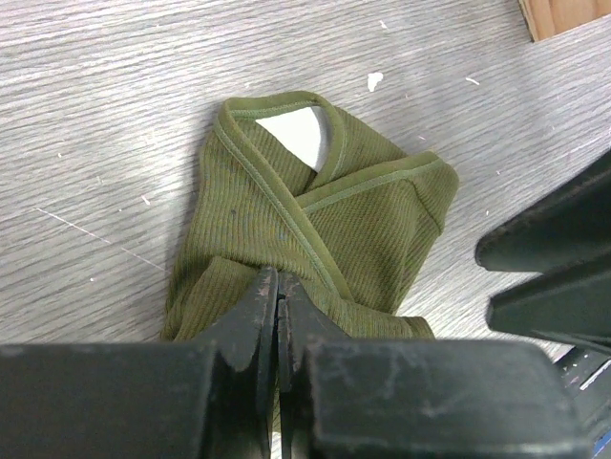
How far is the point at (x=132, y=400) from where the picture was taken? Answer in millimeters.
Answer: About 31 mm from the camera.
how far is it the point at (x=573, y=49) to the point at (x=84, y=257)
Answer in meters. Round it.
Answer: 0.30 m
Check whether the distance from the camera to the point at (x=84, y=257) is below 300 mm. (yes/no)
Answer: Yes
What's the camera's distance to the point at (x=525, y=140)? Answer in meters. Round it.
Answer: I'd estimate 0.24 m.
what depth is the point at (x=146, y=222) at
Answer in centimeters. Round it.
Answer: 15 cm, roughly.
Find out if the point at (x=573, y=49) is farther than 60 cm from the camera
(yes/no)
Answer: No
